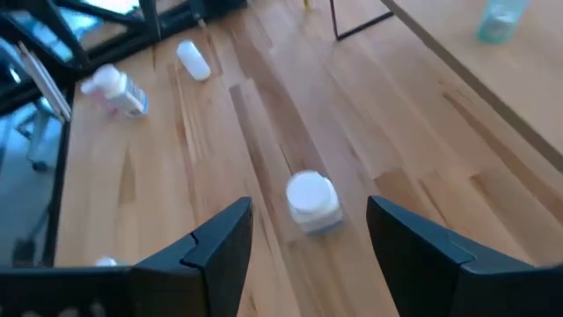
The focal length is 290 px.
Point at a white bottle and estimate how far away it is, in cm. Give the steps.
Position in the image: (311, 202)
Opposite edges: (288, 208), (336, 192)
Apparent size = √((336 − 288)² + (208 − 192)²) = 51 px
Actual size ≈ 4.8 cm
Distance = focal length × actual size ÷ apparent size = 290 × 4.8 ÷ 51 = 27.3 cm
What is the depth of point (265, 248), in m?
0.332
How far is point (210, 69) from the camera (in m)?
0.509
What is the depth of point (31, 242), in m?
0.401
